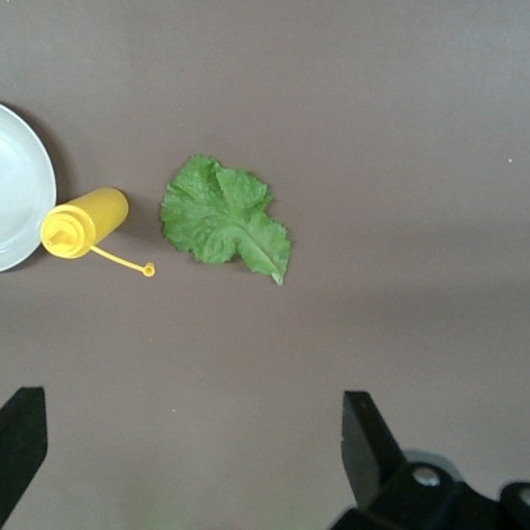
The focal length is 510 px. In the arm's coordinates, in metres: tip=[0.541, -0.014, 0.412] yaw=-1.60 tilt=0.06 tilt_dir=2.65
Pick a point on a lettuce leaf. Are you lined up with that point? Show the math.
Lettuce leaf: pixel (212, 212)
Spot straight below the gripper: (228, 211)
Gap right in the image ≈ -0.018 m
Gap up in the image ≈ -0.002 m
Image right, in the arm's axes = (cos(yaw), sin(yaw)) = (cos(-1.60), sin(-1.60)) = (-0.029, -1.000)
Image up, in the arm's axes = (-sin(yaw), cos(yaw)) = (1.000, -0.029)
Move = gap right · image right + gap up · image up = -0.018 · (-0.029, -1.000) + (-0.002) · (1.000, -0.029) = (-0.001, 0.018) m
Goal = tip + move = (0.541, -0.014) + (-0.001, 0.018) = (0.540, 0.004) m
Distance to move = √((-0.001)² + 0.018²) = 0.018 m
Lined up (within 0.02 m)? 0.018 < 0.02, so yes
